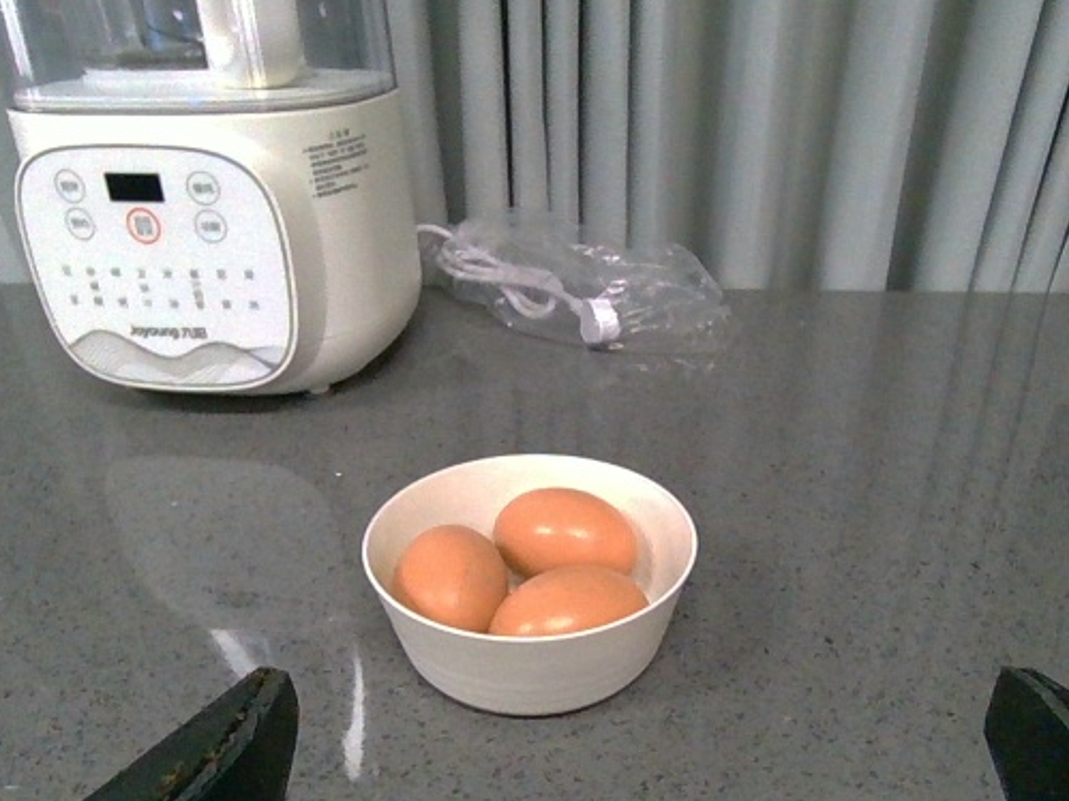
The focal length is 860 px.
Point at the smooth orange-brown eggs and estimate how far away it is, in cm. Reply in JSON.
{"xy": [564, 530], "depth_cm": 32.4}
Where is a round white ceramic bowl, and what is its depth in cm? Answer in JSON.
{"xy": [532, 665], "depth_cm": 27.1}
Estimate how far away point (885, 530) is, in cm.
39.4
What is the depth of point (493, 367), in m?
0.570
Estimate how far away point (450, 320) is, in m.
0.651
